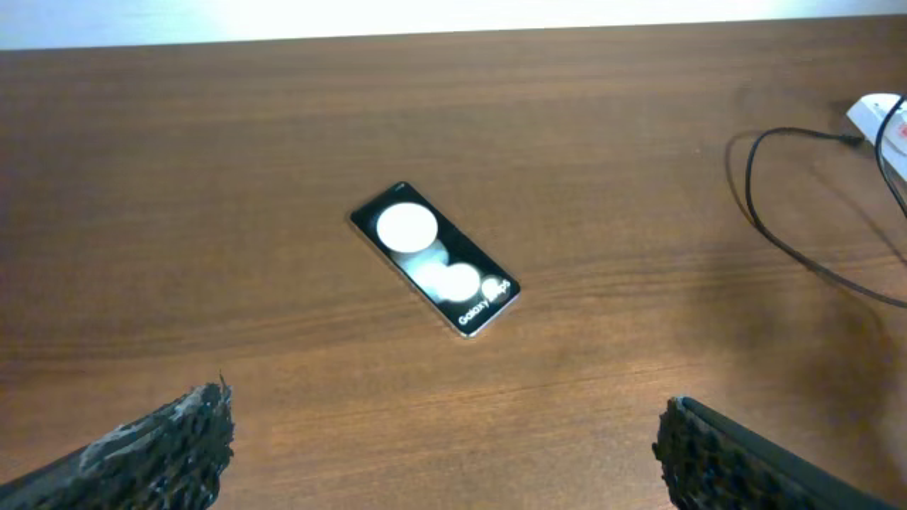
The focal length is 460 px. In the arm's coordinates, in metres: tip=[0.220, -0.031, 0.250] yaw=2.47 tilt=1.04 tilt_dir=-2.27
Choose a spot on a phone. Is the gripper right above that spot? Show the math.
Phone: at (461, 281)
Where the gripper would land: below the picture
Offset right in the picture ~ 0.019 m
Offset up in the picture ~ 0.181 m
Picture right, in the arm's axes = (cos(yaw), sin(yaw)) = (cos(2.47), sin(2.47)) = (-0.783, 0.622)
Picture up, in the arm's axes = (-sin(yaw), cos(yaw)) = (-0.622, -0.783)
Move = offset right * picture right + offset up * picture up = 0.019 * (-0.783, 0.622) + 0.181 * (-0.622, -0.783) = (-0.127, -0.130) m
Target = tip + move = (0.220, -0.031) + (-0.127, -0.130) = (0.093, -0.161) m
Distance to move = sqrt((-0.127)**2 + (-0.130)**2) = 0.182 m
Lined up (within 0.02 m)? 0.182 >= 0.02, so no
